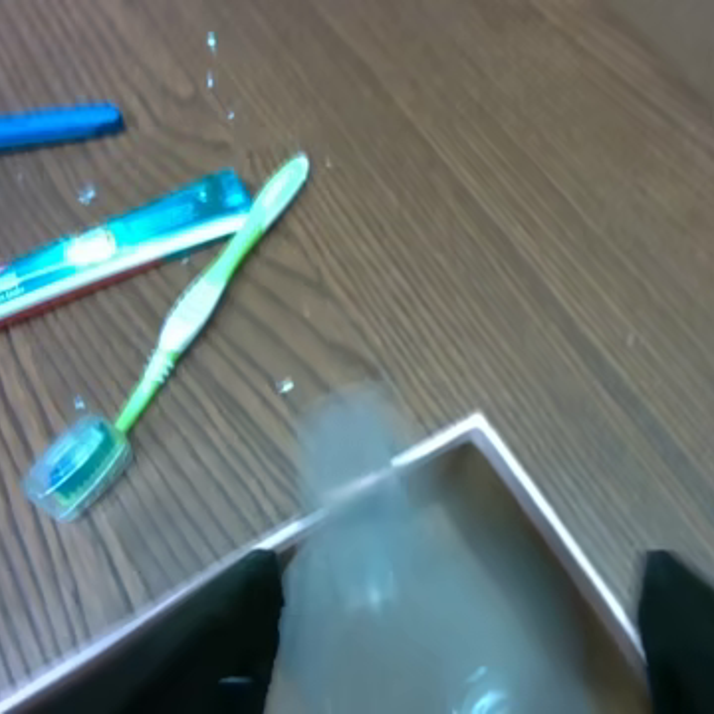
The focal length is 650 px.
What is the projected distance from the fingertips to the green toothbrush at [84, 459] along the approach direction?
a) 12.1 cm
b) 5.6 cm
a
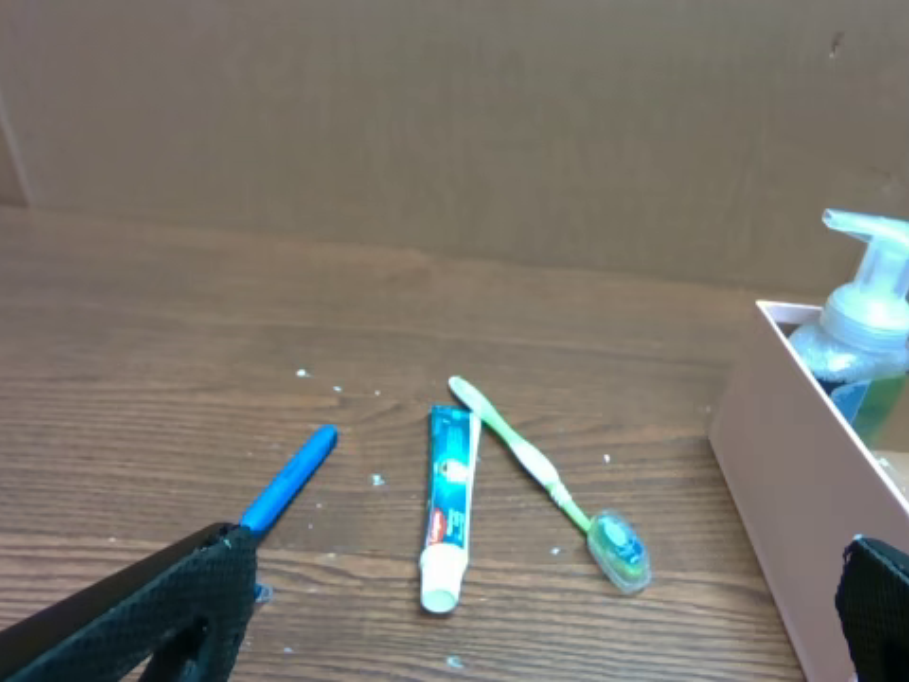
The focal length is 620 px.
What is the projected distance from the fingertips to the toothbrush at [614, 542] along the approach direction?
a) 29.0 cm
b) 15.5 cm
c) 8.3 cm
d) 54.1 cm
b
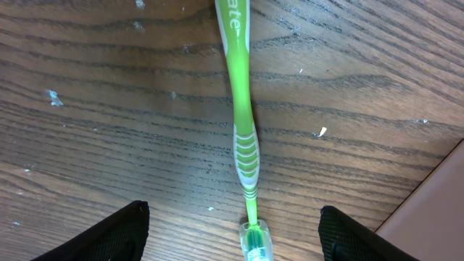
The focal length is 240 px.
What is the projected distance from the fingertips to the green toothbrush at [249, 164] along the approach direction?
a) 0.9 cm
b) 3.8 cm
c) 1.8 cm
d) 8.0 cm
b
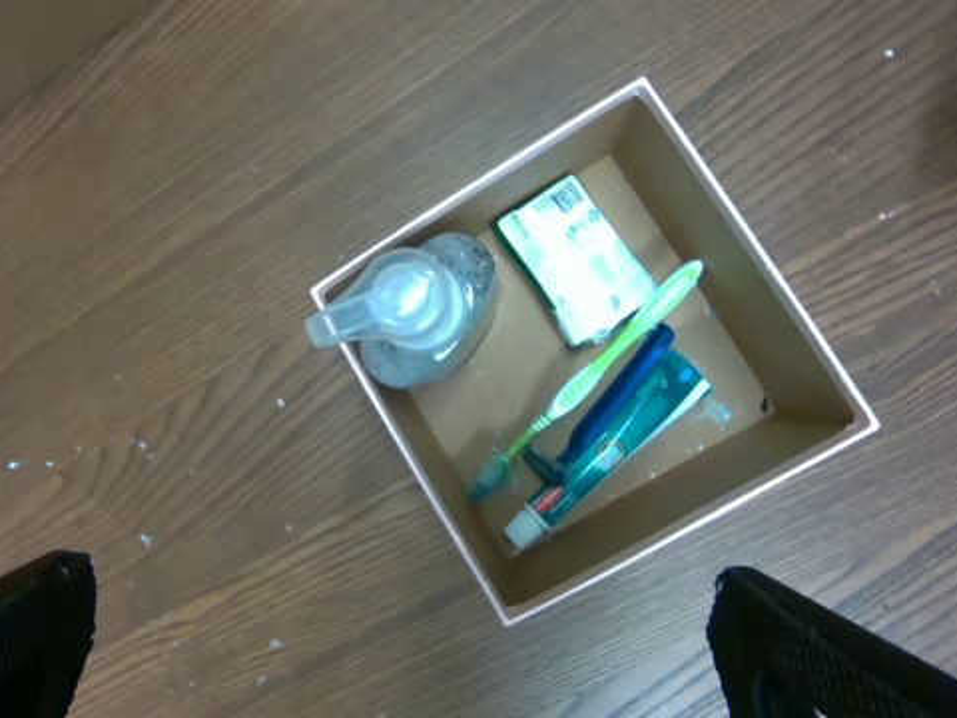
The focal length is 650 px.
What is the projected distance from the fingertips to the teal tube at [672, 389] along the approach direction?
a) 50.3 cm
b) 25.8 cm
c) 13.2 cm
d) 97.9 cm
b
